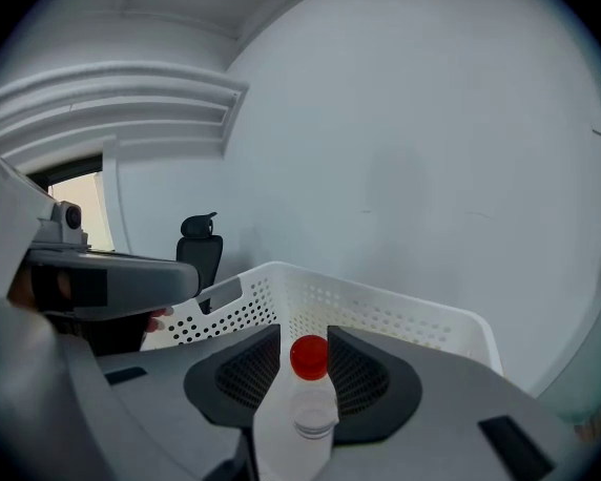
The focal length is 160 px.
Work out how far the surface at (439, 157) is from the white perforated plastic basket at (410, 309).
a: 22.0 in
b: 44.8 in
=> a
Work out how far the surface at (356, 251) is from the surface at (200, 349).
a: 16.5 in
b: 28.4 in
c: 5.6 in
d: 9.6 in
=> b
Work out how far the surface at (409, 333) is from the surface at (388, 238).
a: 46.5 in
b: 19.5 in
c: 30.1 in
=> b
Work out how far the surface at (254, 106) is from the surface at (227, 127).
a: 9.5 in
b: 16.9 in
=> b
how far away is the white perforated plastic basket at (410, 309) from the camera in this shot
a: 4.2 in
b: 10.6 in
c: 2.6 in
d: 6.7 in
=> d
Does the surface at (388, 238) lie farther from the camera than the surface at (254, 106)?
a: No
b: Yes
=> a
How much distance separates the camera from the surface at (200, 349)?
a: 2.3 in
b: 7.4 in
c: 4.2 in
=> a
